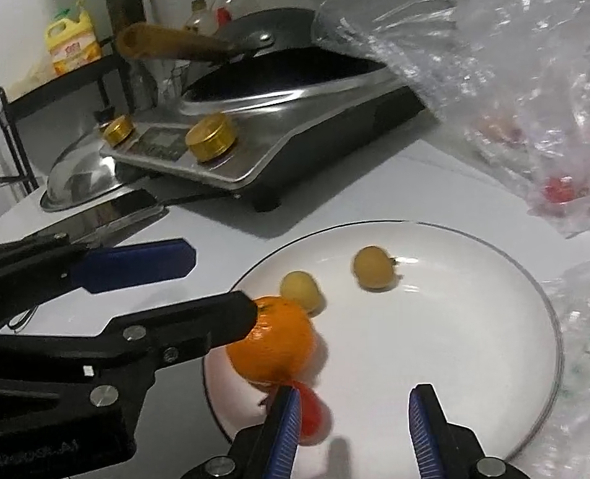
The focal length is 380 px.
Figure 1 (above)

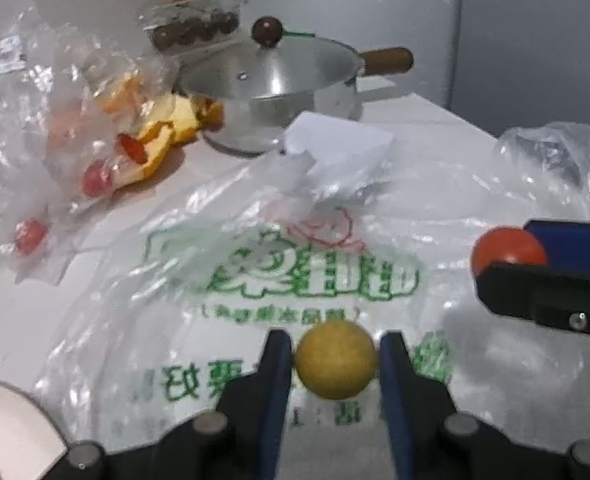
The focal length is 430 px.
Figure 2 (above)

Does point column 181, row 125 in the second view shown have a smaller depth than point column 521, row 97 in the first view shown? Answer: No
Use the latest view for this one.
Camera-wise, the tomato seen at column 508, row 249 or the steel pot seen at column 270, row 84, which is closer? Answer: The tomato
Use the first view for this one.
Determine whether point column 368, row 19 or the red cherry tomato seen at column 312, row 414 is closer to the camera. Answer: The red cherry tomato seen at column 312, row 414
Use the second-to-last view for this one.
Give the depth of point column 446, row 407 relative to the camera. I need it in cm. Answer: 15.4 centimetres
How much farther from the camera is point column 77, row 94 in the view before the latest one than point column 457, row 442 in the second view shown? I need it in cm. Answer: 93.7 centimetres
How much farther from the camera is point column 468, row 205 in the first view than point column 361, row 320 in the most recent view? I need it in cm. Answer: 7.3 centimetres
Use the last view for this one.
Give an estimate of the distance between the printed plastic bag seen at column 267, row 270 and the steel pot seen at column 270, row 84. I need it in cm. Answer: 17.5 centimetres
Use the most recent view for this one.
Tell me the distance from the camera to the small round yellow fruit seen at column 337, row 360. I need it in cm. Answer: 11.6 centimetres
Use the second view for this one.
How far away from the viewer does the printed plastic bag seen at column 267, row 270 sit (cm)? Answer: 26.1 centimetres
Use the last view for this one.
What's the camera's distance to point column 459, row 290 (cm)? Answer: 23.2 centimetres
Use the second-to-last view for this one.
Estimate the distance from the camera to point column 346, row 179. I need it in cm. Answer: 37.6 centimetres
